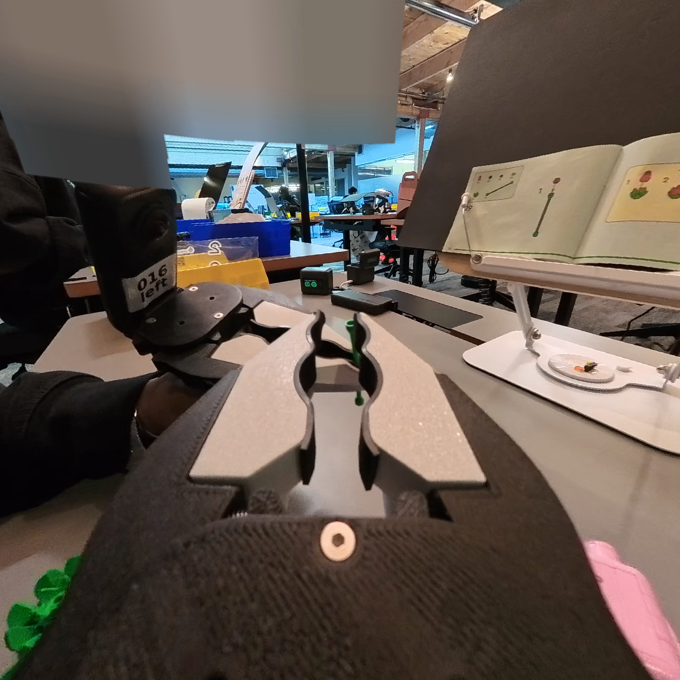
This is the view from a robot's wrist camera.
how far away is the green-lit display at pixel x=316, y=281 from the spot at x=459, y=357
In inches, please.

16.1

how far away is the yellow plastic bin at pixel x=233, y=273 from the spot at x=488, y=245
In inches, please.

18.7

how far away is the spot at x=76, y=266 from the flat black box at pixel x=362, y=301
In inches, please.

30.1

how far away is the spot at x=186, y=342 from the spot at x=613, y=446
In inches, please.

13.8

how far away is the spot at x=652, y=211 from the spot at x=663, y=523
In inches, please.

8.8

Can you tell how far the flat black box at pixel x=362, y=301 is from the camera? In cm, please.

58.6

